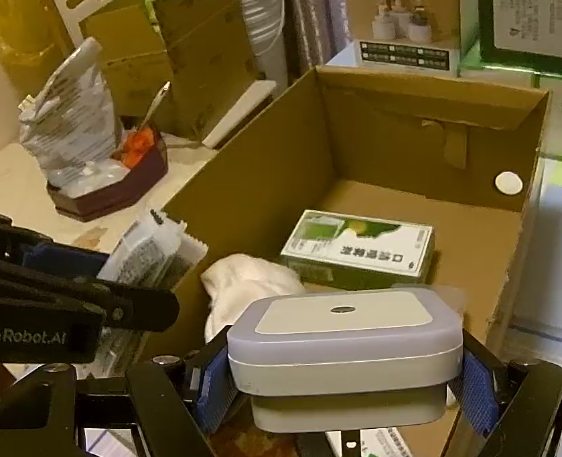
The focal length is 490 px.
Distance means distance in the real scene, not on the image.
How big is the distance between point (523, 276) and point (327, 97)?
23.7 cm

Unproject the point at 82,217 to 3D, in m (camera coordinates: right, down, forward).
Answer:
(-0.453, -0.023, 1.080)

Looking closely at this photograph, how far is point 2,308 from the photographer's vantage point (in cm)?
12.5

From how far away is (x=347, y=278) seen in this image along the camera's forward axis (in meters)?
0.39

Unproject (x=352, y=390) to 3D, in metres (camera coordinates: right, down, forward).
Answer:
(0.015, 0.036, 0.107)

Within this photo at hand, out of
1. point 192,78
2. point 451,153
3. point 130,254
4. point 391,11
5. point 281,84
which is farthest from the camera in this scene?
point 281,84

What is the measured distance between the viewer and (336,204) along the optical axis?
489 mm

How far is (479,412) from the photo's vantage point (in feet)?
0.31

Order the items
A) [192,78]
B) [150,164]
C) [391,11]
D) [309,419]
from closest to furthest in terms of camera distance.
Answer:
[309,419] < [391,11] < [150,164] < [192,78]

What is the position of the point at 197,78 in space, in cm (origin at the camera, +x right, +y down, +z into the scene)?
(-22.2, -38.6, 126.1)

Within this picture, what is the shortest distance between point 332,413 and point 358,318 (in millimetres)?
24

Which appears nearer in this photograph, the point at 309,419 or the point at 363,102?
the point at 309,419

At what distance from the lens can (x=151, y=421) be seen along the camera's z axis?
7.7cm

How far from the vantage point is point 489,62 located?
1.467ft

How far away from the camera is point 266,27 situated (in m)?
1.52

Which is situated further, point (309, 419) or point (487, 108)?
point (487, 108)

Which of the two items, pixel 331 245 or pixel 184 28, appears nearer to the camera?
pixel 331 245

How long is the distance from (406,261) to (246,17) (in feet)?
4.22

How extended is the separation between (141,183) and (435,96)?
0.83m

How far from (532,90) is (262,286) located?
0.823 ft

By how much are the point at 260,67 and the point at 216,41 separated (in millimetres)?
313

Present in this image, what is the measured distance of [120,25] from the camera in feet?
3.72

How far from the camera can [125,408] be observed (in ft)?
0.29
